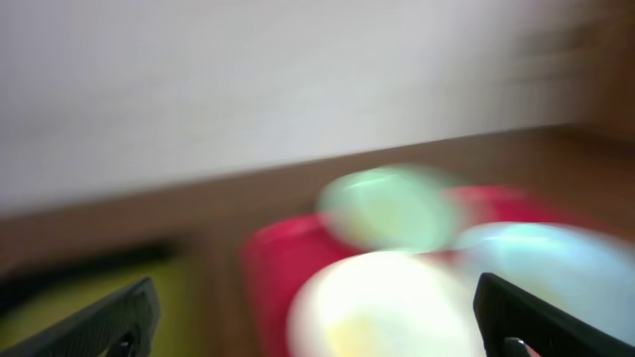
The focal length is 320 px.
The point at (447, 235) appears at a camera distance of 42.0 centimetres.
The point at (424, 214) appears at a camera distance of 46.1 centimetres.
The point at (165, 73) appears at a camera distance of 52.5 centimetres.
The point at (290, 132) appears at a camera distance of 64.6 centimetres.
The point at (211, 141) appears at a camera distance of 59.6 centimetres.
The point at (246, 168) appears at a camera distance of 63.1 centimetres.
